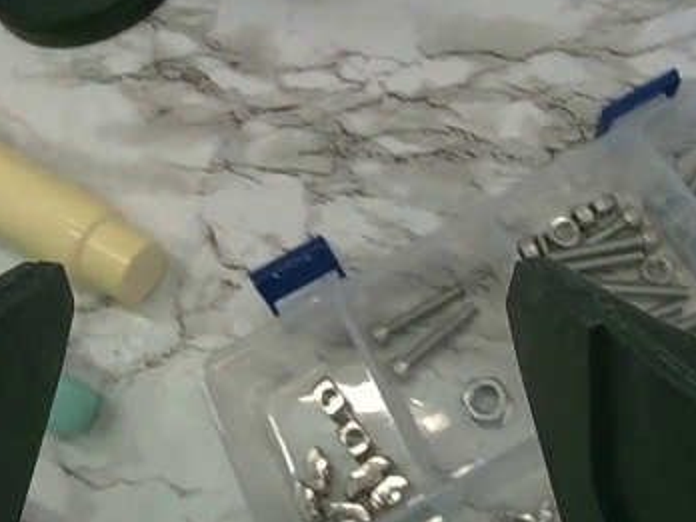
Distance, the point at (501, 213) to the point at (235, 287)?
A) 99mm B) 47mm
A
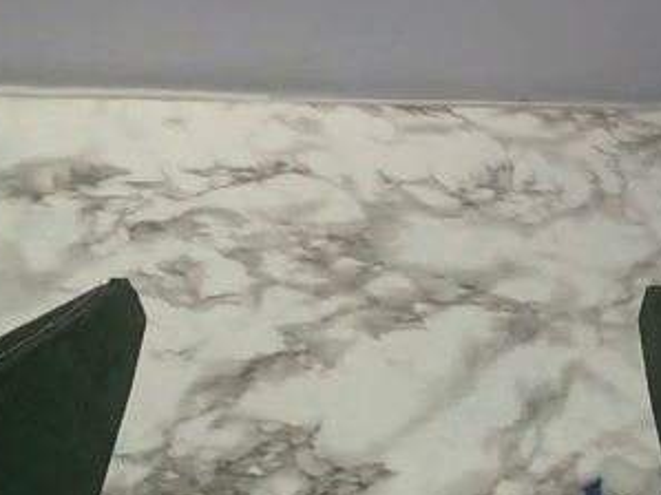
Distance, the point at (441, 478) to the point at (253, 32)?
A) 701mm B) 364mm
B
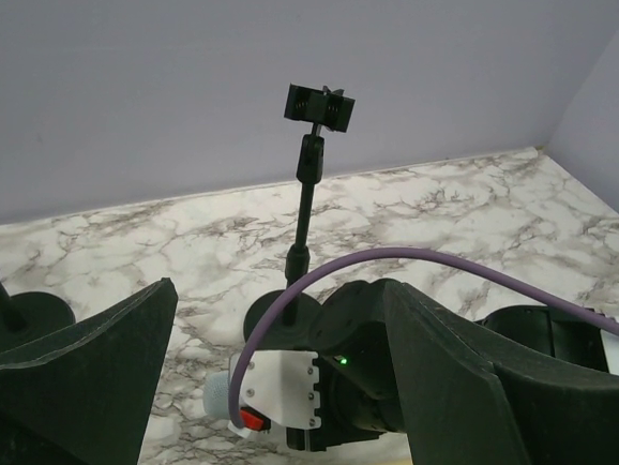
Distance, the point at (51, 347) to the point at (163, 394)?
A) 660mm B) 411mm C) 256mm
B
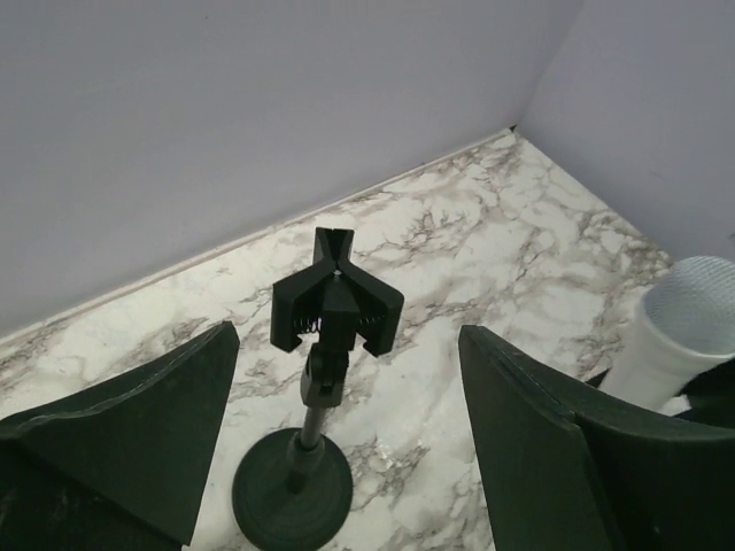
Distance, the point at (686, 347) to the point at (373, 445)?
A) 316mm B) 158mm
A
